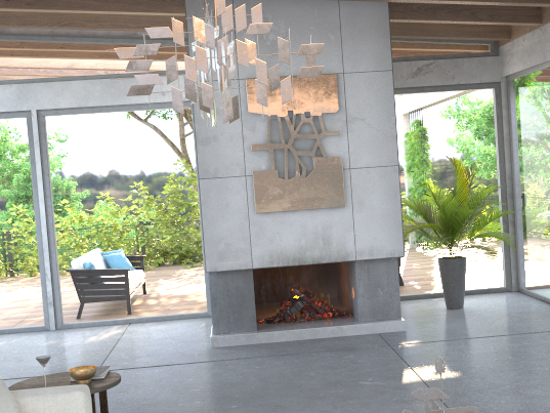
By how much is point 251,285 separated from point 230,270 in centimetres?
30

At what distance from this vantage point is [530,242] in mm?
10910

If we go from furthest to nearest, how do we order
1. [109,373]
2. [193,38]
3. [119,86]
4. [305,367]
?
1. [119,86]
2. [193,38]
3. [305,367]
4. [109,373]

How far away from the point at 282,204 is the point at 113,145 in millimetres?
3007

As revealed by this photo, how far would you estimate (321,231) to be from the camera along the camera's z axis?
30.3 ft

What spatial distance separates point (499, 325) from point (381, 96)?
2640 mm

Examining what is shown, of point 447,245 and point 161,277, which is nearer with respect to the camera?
point 447,245

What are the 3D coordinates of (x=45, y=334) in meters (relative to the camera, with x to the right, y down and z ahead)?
(-2.72, 1.52, 10.93)

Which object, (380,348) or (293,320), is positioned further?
(293,320)

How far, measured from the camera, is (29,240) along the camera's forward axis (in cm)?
1125

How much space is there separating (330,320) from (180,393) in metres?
2.71

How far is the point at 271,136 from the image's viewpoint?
917 centimetres

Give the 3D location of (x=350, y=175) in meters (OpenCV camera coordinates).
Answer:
(0.78, -0.31, 9.25)

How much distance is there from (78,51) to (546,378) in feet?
23.0

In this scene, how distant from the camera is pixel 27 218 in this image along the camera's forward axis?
1124 cm

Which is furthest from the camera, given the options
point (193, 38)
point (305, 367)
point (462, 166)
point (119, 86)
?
point (119, 86)

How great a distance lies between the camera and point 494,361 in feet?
24.9

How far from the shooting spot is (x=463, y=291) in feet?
34.3

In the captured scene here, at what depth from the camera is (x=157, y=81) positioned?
12.0 feet

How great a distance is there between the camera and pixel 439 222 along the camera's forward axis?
10.4 m

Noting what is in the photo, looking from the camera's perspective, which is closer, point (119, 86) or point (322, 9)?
point (322, 9)

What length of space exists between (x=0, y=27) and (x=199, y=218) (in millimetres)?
3194

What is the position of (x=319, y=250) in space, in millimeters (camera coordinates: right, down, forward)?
(452, 451, 9259)
